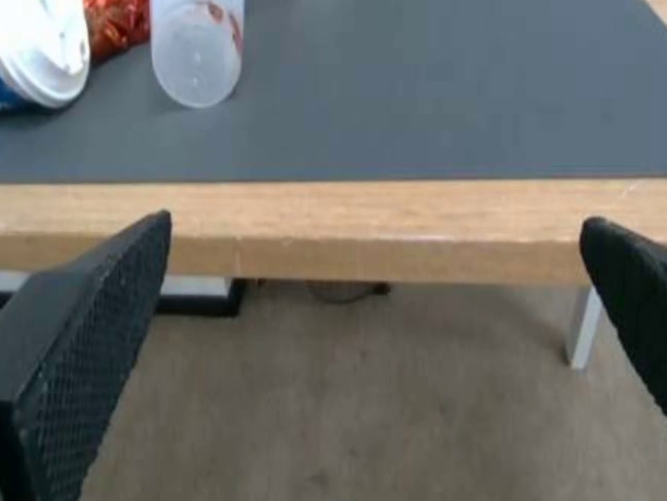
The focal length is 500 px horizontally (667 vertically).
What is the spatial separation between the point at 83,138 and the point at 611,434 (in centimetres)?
100.6

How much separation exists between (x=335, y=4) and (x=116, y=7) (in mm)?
181

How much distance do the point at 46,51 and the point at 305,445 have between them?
2.672 ft

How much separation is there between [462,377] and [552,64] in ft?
2.75

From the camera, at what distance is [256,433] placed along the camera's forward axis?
3.426 ft

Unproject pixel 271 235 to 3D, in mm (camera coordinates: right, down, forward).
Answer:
(-29, -5, 235)

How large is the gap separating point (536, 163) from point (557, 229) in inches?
1.56

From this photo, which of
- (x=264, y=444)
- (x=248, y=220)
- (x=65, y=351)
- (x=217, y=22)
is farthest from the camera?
(x=264, y=444)

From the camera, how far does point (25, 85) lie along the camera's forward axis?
31.3 cm

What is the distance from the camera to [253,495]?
0.96 metres

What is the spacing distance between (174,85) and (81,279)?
0.832 ft

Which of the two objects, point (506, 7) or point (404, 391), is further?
point (404, 391)

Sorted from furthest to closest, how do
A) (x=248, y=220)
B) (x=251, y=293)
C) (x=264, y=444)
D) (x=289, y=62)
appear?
(x=251, y=293), (x=264, y=444), (x=289, y=62), (x=248, y=220)

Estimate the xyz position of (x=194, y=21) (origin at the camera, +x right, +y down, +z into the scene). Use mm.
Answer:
(-86, -106, 300)

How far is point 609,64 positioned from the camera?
303 mm

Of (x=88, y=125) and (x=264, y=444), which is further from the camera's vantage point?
(x=264, y=444)

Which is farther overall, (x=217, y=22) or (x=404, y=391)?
(x=404, y=391)

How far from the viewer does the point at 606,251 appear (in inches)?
4.34

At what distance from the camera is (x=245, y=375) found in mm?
1133

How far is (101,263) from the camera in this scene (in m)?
0.09

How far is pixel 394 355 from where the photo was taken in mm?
1138

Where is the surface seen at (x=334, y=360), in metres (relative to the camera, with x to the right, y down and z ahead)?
(0.001, 0.185, 1.138)

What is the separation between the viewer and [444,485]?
0.94m
